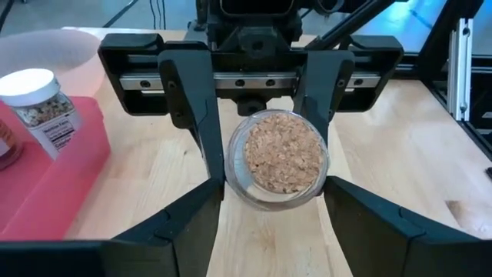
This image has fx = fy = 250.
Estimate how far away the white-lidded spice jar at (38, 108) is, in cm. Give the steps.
Physical span ≈ 4.1 cm
Opposite edges: (23, 122), (59, 90)
Span in the image = √((59 − 23)² + (122 − 90)²) = 48 px
Depth = focal length × physical span ÷ span in the image = 250 × 4.1 ÷ 48 = 21.4 cm
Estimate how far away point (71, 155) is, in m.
0.23
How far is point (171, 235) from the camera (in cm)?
6.0
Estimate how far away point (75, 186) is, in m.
0.24
